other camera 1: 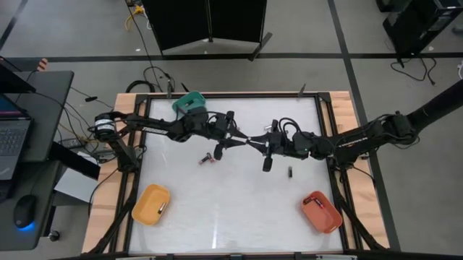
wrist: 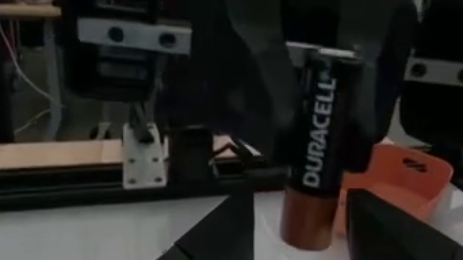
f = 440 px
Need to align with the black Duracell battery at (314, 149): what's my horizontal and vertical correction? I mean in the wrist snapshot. Right 0.1 inches, up 0.7 inches.
